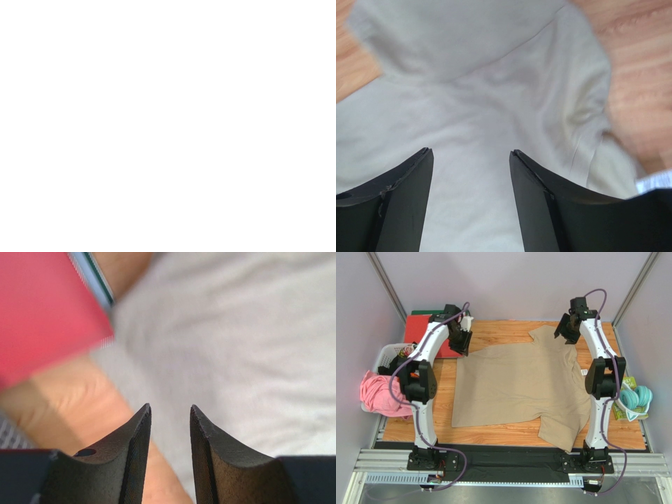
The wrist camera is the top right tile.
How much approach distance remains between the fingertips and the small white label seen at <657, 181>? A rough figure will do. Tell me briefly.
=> Something like 0.02 metres.
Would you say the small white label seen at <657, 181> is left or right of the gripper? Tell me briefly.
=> Right, judging by the image.
